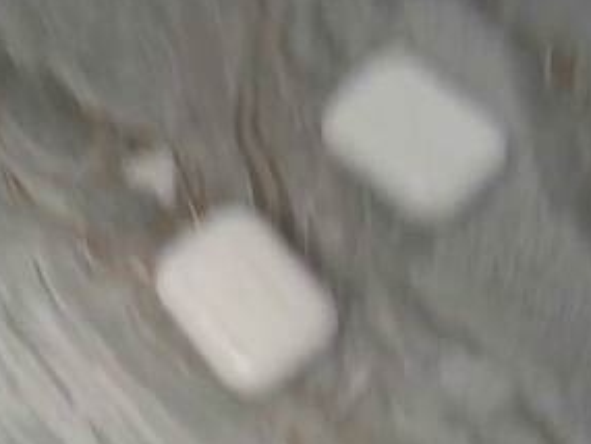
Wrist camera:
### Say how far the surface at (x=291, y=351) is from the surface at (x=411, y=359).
1.7 in

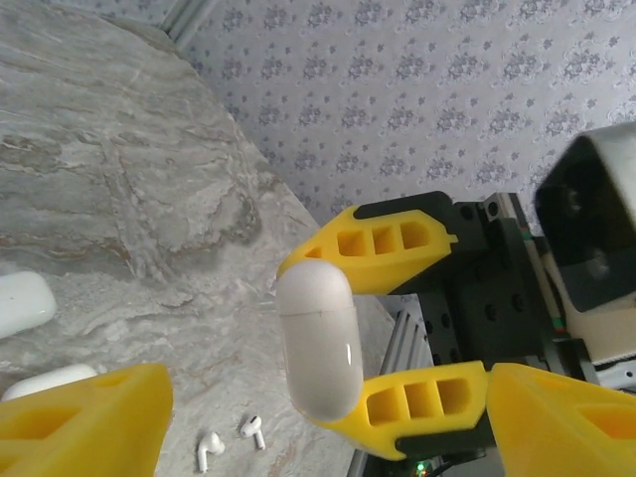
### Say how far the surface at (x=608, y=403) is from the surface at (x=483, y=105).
26.6 in

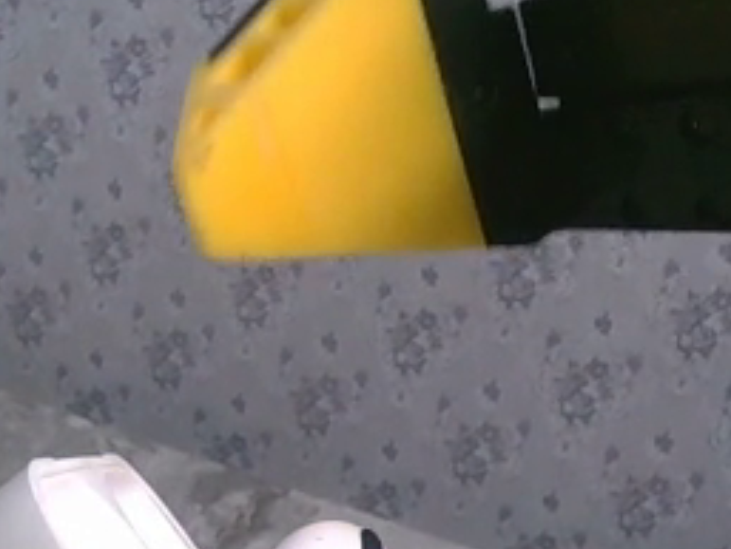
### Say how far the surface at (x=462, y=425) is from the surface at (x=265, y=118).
23.7 in

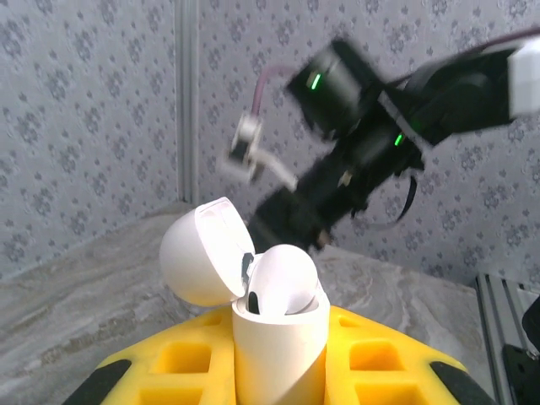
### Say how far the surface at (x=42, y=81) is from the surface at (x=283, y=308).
25.2 in

